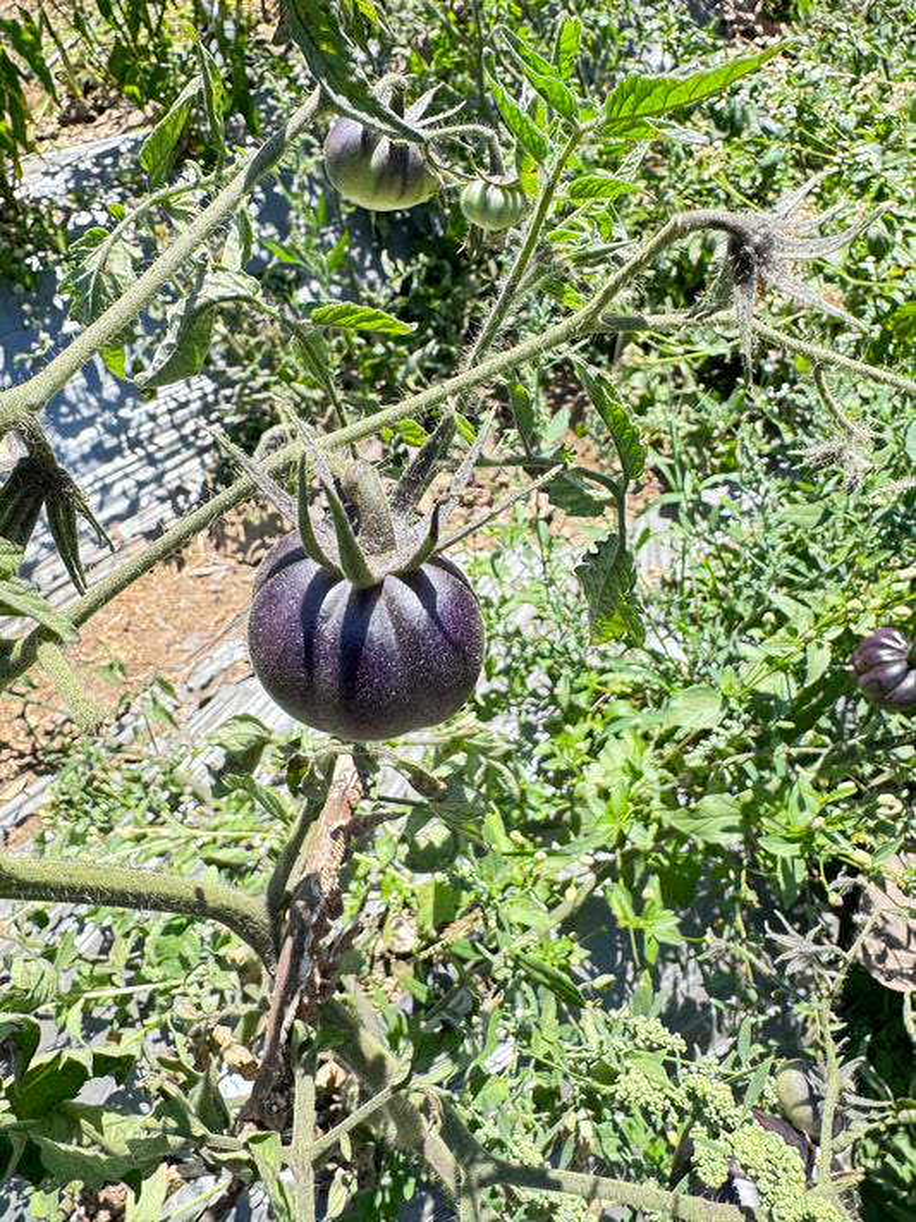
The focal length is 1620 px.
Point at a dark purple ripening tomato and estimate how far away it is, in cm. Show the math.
Position in the image: (363, 643)
Edge pixels: (248, 624), (480, 664)
Apparent size = sqrt((480 - 248)^2 + (664 - 624)^2) = 235 px
Actual size ≈ 6.5 cm
Depth = focal length * actual size / apparent size = 1620 * 6.5 / 235 = 44.8 cm
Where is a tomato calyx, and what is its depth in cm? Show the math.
Position in the image: (378, 514)
Edge pixels: (303, 547), (478, 454)
Apparent size = sqrt((478 - 303)^2 + (547 - 454)^2) = 198 px
Actual size ≈ 5.5 cm
Depth = focal length * actual size / apparent size = 1620 * 5.5 / 198 = 45.0 cm
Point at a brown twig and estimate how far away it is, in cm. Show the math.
Position in the image: (311, 930)
Edge pixels: (260, 1123), (353, 762)
Apparent size = sqrt((353 - 260)^2 + (1123 - 762)^2) = 373 px
Actual size ≈ 12.3 cm
Depth = focal length * actual size / apparent size = 1620 * 12.3 / 373 = 53.4 cm
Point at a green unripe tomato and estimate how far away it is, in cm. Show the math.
Position in the image: (377, 169)
Edge pixels: (325, 143), (430, 195)
Apparent size = sqrt((430 - 325)^2 + (195 - 143)^2) = 117 px
Actual size ≈ 4.7 cm
Depth = focal length * actual size / apparent size = 1620 * 4.7 / 117 = 65.1 cm
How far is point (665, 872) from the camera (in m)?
0.70
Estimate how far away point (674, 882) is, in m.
0.70
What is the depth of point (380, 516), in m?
0.44
